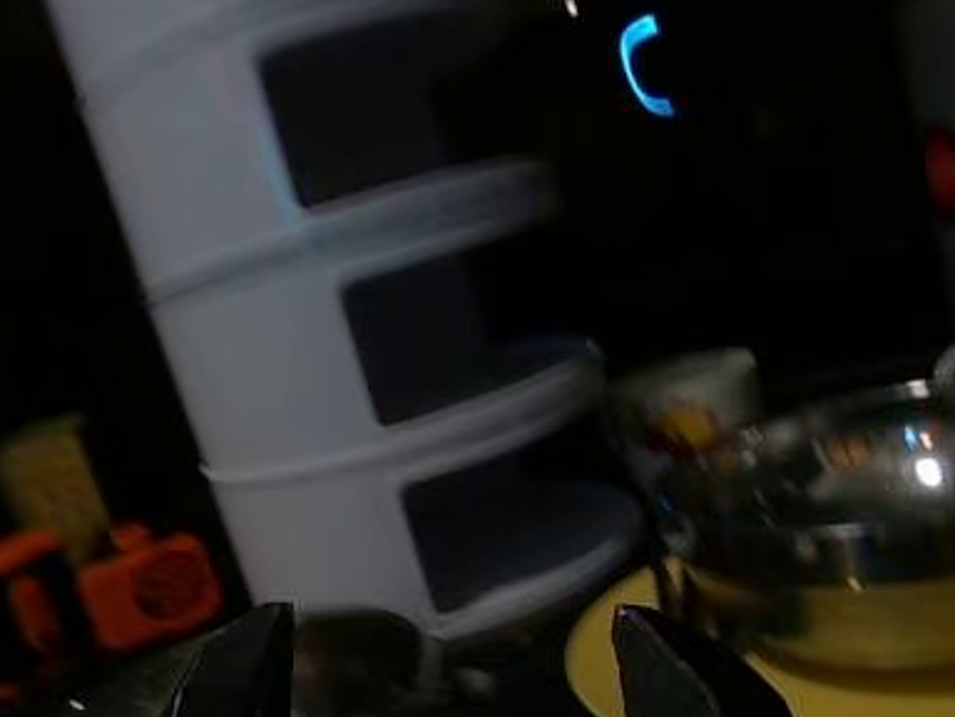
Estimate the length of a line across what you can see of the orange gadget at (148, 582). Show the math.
Real span ≈ 8.4 cm
Opposite edges: (82, 605), (210, 562)
Span in pixels = sqrt((210 - 82)^2 + (605 - 562)^2) = 135 px
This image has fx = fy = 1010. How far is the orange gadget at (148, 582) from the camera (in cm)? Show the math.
Depth = focal length * real span / span in pixels = 1010 * 8.4 / 135 = 62.8 cm
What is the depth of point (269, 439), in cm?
49.7
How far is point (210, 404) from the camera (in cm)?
52.6
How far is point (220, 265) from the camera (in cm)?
47.8
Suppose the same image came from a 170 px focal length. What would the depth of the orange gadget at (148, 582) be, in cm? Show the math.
Depth = focal length * real span / span in pixels = 170 * 8.4 / 135 = 10.6 cm
